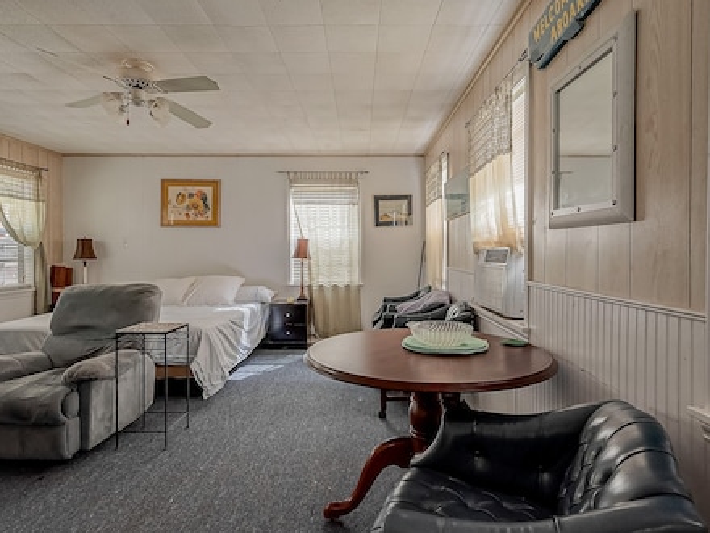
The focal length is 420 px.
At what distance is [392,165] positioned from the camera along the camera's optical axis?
5.54m

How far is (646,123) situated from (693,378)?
0.74 m

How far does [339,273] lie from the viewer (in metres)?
5.48

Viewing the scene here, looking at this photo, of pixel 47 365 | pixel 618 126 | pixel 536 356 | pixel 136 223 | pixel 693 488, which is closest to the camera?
pixel 693 488

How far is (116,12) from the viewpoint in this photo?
7.37 ft

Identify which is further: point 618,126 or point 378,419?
point 378,419

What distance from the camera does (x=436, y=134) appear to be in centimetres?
459

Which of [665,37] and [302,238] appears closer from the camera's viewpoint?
[665,37]

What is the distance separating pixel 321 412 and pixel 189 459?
3.26ft

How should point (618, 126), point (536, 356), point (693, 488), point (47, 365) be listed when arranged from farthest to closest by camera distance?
point (47, 365), point (536, 356), point (618, 126), point (693, 488)

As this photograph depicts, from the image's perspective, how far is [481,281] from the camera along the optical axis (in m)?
2.86

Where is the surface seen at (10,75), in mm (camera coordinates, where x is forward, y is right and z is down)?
(3109, -2545, -1420)

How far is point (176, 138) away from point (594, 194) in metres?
4.49

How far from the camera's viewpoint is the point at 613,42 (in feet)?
4.52

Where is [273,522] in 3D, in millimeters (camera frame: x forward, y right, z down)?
(1905, -358, 1126)

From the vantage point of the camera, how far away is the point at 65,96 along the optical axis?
11.5 feet

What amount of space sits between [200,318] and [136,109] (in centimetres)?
202

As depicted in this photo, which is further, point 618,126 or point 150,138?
point 150,138

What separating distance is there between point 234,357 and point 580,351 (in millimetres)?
3179

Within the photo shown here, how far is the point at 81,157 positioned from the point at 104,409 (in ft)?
14.2

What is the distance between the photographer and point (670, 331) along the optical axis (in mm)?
1152

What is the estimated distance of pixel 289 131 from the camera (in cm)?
450

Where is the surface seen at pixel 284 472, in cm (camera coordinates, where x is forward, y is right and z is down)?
(233, -38, 111)
